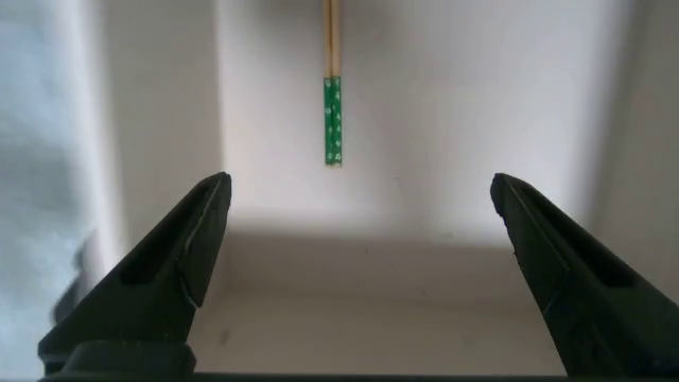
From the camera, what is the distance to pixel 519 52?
28.5 cm

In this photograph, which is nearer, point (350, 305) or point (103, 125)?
point (103, 125)

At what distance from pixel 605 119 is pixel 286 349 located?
307 mm

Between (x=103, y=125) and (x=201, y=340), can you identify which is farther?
(x=201, y=340)

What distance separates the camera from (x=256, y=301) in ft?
1.03

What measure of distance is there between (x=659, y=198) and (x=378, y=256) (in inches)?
8.23

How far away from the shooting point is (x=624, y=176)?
0.856ft

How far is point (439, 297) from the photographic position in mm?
327

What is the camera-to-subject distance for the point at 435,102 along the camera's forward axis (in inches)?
11.82

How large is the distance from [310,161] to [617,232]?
0.25m

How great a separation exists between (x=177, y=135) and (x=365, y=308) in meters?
0.21

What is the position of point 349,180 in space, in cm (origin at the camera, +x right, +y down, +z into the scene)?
(1.0, -0.8, 32.0)

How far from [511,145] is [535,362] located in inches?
6.74

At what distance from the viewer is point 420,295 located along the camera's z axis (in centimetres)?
33.0

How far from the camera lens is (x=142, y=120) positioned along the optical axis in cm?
20.4

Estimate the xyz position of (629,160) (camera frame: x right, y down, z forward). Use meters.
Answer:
(0.214, -0.021, 0.255)

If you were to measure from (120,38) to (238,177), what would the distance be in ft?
0.51

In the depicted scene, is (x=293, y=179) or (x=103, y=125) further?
(x=293, y=179)

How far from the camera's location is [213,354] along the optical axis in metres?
0.24

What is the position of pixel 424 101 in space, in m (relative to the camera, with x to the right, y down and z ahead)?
(0.074, -0.076, 0.301)

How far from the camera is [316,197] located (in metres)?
0.32
